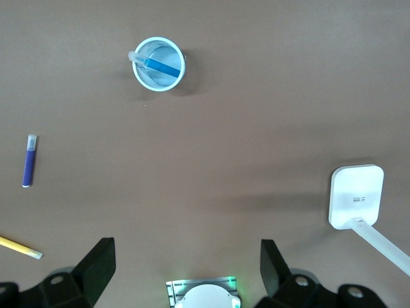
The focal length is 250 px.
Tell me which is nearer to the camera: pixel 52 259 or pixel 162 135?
pixel 162 135

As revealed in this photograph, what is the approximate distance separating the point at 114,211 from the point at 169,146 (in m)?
0.222

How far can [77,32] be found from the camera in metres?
0.499

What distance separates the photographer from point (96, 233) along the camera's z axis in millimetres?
639

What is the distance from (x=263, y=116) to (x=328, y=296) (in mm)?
482

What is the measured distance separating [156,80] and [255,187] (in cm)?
33.6

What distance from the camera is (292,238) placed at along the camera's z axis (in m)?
0.650

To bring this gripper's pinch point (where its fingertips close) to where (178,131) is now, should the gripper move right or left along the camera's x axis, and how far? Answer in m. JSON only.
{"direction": "left", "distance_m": 0.051}

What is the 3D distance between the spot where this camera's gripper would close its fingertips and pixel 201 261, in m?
0.553

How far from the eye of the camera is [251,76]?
1.737 feet

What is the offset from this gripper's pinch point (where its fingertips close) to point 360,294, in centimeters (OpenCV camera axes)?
(6.9, -0.7, -7.1)

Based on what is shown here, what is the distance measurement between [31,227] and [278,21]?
29.96 inches

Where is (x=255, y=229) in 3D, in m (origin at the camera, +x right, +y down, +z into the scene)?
(0.128, 0.192, 0.641)

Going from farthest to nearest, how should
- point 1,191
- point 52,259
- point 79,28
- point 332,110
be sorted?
1. point 52,259
2. point 1,191
3. point 332,110
4. point 79,28

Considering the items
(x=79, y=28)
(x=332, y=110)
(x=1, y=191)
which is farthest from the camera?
(x=1, y=191)

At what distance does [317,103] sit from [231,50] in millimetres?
223

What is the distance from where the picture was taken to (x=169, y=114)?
551 mm

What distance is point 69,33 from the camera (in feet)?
1.639

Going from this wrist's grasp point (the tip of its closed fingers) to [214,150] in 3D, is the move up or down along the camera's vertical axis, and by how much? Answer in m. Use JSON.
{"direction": "up", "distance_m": 0.070}

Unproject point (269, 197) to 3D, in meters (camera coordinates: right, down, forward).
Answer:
(0.157, 0.105, 0.614)

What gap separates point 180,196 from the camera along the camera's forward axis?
61.0cm

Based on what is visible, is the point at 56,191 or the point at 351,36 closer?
the point at 351,36

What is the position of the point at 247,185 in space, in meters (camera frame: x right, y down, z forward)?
(0.100, 0.075, 0.604)

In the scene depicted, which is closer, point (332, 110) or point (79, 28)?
point (79, 28)

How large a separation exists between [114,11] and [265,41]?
309mm

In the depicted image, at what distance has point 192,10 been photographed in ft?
1.609

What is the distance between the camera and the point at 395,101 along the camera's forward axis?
549mm
